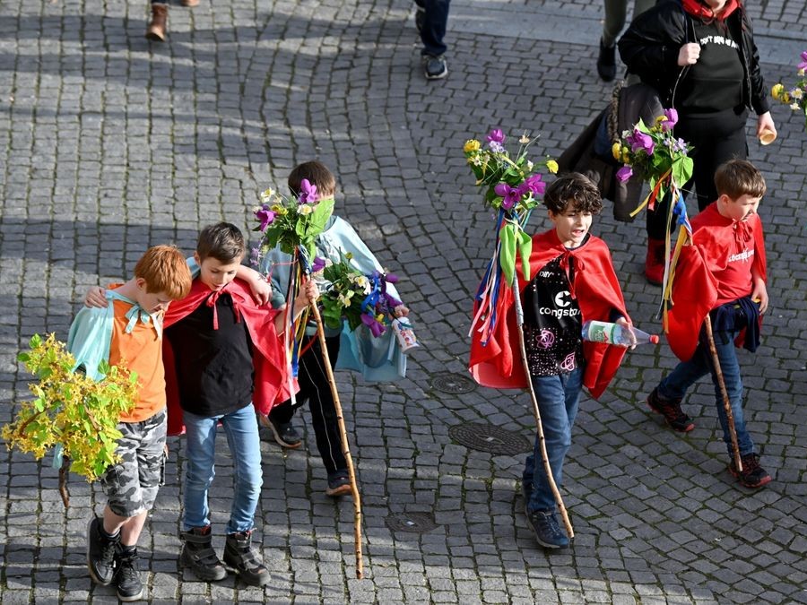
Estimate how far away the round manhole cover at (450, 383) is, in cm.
1692.2
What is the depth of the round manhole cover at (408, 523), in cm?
1443.7
